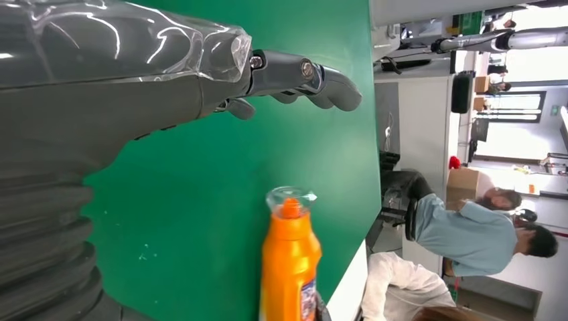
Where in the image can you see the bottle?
(290, 260)

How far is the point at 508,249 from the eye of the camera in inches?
56.71
